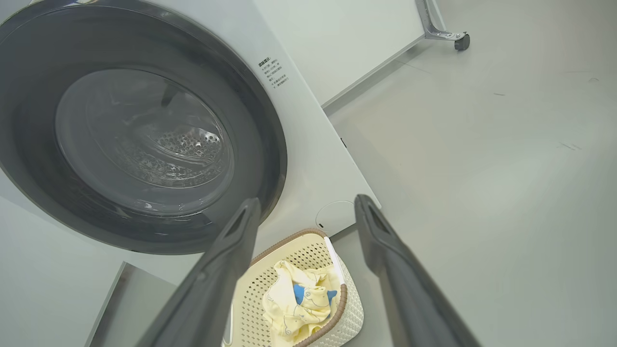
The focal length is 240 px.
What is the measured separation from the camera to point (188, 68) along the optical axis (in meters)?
0.330

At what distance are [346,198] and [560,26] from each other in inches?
35.00

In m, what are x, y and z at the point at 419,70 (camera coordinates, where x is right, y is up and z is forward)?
(0.461, 0.425, 0.982)

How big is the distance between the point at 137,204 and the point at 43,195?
0.144m

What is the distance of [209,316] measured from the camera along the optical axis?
0.062m

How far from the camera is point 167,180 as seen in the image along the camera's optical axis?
19.68 inches

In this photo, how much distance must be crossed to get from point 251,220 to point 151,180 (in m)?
0.495

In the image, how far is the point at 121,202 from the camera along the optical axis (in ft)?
1.539

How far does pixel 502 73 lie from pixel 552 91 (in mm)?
170

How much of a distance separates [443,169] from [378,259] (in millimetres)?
622

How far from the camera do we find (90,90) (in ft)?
1.173

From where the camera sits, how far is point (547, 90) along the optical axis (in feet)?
1.949

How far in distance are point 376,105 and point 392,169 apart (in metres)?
0.386

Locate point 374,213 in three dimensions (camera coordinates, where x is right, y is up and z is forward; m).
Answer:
(0.028, -0.017, 0.100)

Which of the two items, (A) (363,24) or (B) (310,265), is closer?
(B) (310,265)

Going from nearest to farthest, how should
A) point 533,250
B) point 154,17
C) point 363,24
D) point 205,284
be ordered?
point 205,284
point 154,17
point 533,250
point 363,24

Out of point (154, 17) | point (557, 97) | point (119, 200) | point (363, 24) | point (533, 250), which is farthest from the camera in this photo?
point (363, 24)

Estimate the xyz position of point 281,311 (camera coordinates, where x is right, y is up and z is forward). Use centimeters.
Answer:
(-5.1, -27.1, 46.9)

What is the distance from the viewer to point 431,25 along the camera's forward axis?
39.35 inches

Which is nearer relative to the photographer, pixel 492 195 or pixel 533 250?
pixel 533 250

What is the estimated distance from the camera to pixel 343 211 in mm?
585

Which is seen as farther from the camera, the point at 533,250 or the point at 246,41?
the point at 533,250

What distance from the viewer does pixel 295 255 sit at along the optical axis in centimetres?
56.9
